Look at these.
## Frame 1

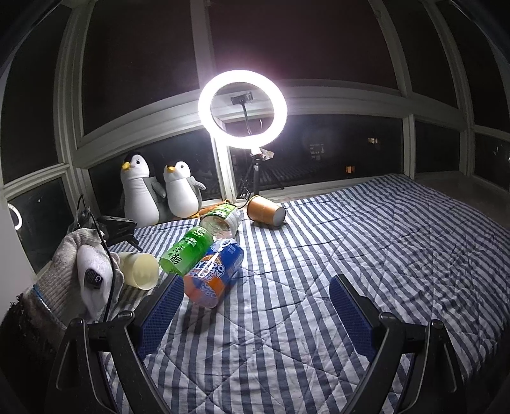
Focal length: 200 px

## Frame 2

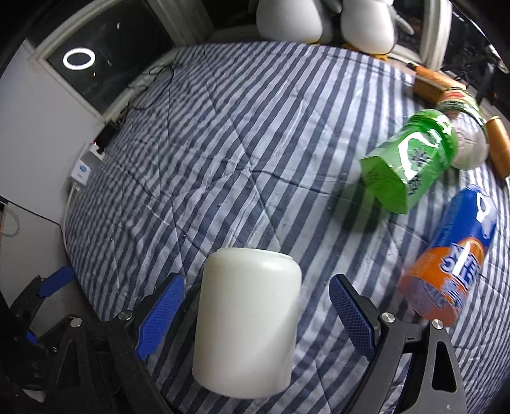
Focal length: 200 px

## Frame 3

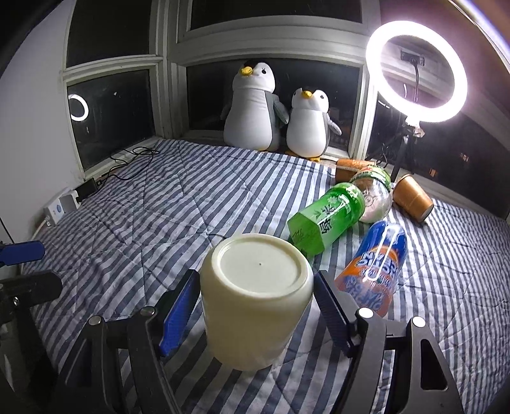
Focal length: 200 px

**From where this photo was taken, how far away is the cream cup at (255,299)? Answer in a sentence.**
The camera sees the cream cup at (255,299) at a depth of 3.5 in.

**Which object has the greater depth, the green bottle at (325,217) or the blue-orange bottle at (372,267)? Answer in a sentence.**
For the green bottle at (325,217) versus the blue-orange bottle at (372,267), the deeper object is the green bottle.

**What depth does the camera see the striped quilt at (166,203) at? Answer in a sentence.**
Looking through the camera, the striped quilt at (166,203) is about 13.4 in away.

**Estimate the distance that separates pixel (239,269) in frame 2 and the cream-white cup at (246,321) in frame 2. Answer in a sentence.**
The segment joining pixel (239,269) in frame 2 and the cream-white cup at (246,321) in frame 2 has a length of 1.2 in.

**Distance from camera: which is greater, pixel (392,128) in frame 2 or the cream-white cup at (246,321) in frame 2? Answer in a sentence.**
Of pixel (392,128) in frame 2 and the cream-white cup at (246,321) in frame 2, the one farther from the camera is pixel (392,128) in frame 2.

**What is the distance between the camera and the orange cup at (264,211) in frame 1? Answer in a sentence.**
In camera coordinates, the orange cup at (264,211) in frame 1 has a depth of 19.7 in.

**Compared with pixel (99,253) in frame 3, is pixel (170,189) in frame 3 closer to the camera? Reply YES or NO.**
NO.

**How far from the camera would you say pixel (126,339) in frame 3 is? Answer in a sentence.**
From where the picture was taken, pixel (126,339) in frame 3 is about 2.3 in away.

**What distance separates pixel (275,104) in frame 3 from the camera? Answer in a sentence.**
The camera sees pixel (275,104) in frame 3 at a depth of 19.2 in.

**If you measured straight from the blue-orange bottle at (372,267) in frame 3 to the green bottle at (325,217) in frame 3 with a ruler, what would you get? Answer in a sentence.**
Measured in 3D, the distance from the blue-orange bottle at (372,267) in frame 3 to the green bottle at (325,217) in frame 3 is 3.5 in.

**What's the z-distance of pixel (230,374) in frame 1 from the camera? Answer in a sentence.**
The estimated depth of pixel (230,374) in frame 1 from the camera is 7.1 in.

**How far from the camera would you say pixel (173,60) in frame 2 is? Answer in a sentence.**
Pixel (173,60) in frame 2 appears at a camera distance of 15.7 in.

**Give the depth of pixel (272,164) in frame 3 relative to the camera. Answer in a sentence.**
Seen from the camera, pixel (272,164) in frame 3 lies at a depth of 18.5 in.

